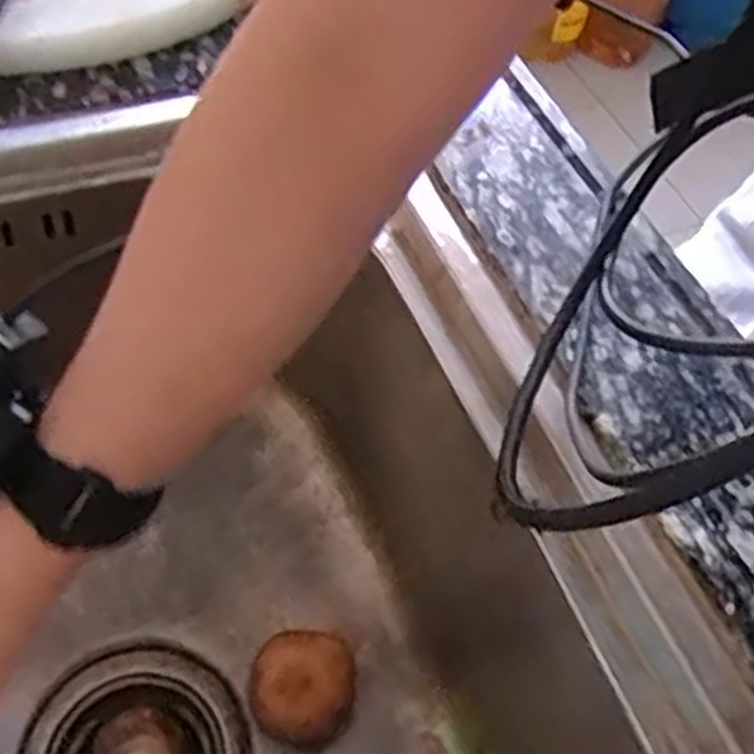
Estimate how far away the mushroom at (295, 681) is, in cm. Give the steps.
Endpoints: (302, 628), (302, 749)
True size ≈ 6.1 cm
Size in pixels = 749 − 628 = 121 px
Focal length ≈ 910 px
Distance = focal length × true size ÷ size in pixels = 910 × 6.1 ÷ 121 = 45.9 cm
